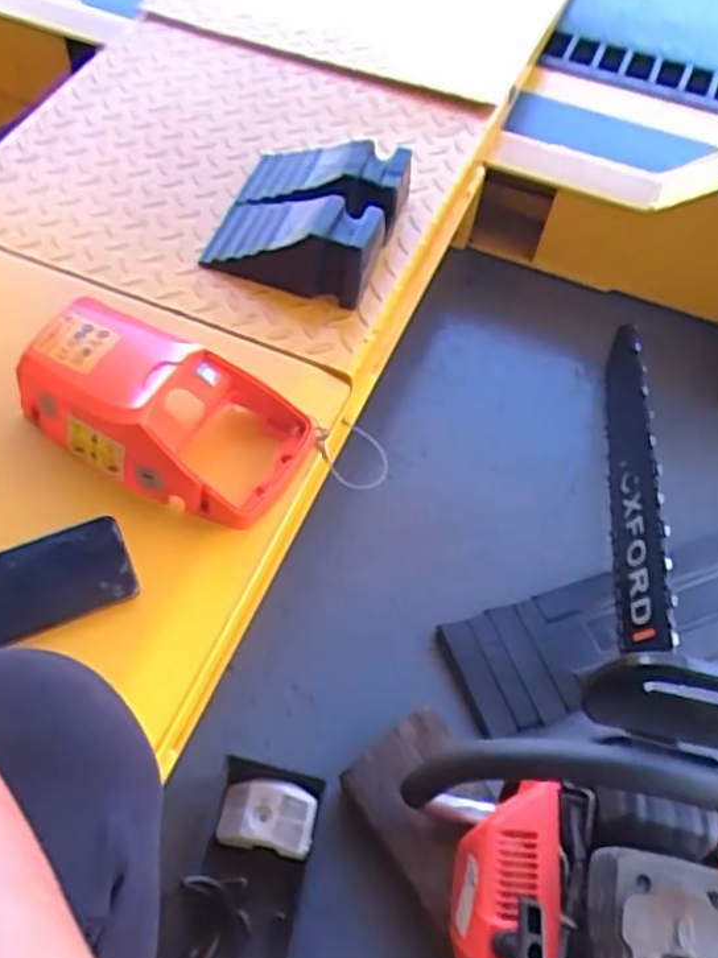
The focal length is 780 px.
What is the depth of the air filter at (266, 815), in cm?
69.3
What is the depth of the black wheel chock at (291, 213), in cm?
82.5
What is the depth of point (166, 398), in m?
0.635
